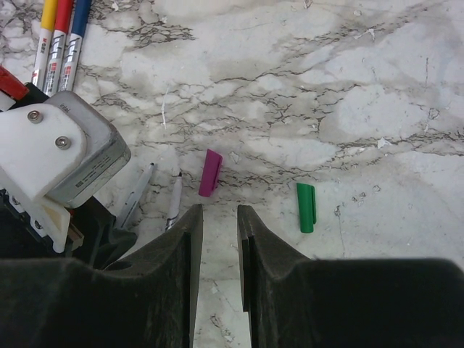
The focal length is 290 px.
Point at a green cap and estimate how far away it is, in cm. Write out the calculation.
Position in the image: (307, 193)
Edge pixels: (305, 184), (309, 232)
Size in pixels = √((309 - 305)² + (232 - 184)²) = 48 px
Real size ≈ 3.9 cm
Distance from the camera = focal length × real size / size in pixels = 290 × 3.9 / 48 = 23.6 cm
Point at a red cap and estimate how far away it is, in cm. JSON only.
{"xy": [61, 12], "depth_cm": 27.9}
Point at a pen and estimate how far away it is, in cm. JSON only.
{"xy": [69, 61], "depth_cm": 27.9}
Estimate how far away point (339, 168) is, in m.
0.237
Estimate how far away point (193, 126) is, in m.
0.263
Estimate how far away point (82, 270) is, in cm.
3.5
